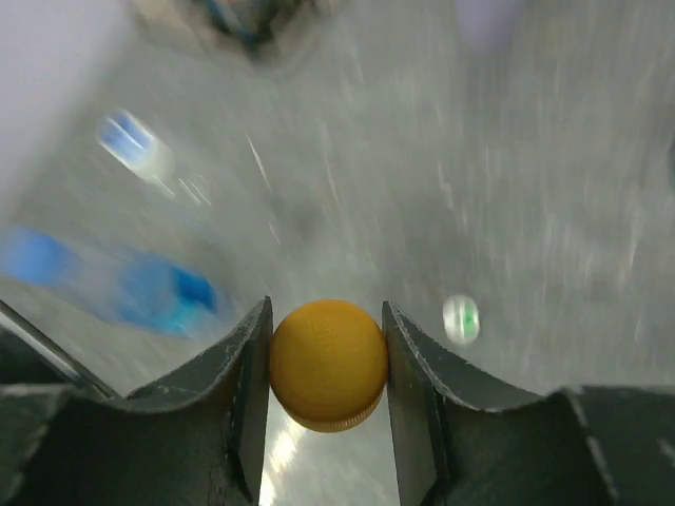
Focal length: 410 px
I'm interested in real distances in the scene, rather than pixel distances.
What is the distance between point (x=529, y=144) and point (x=268, y=167), measured point to point? Answer in a sentence.
They're about 29.9 cm apart.
Can you tell how far point (x=421, y=62) is from the camera? Tell me briefly.
Roughly 50.1 cm from the viewpoint.
Say the depth of point (x=636, y=326). Answer in a sentence.
I'd say 34.9 cm.
Looking at this photo, what's the depth of point (x=529, y=144)? Tell me briefly.
42.8 cm or so.
Would you say point (x=539, y=365) lies more than 80 cm from where the camera is? Yes or no?
no
If you measured straight from point (x=636, y=326) to point (x=417, y=468) with a ruler, what would you get? Tell me briefly.
roughly 36.3 cm
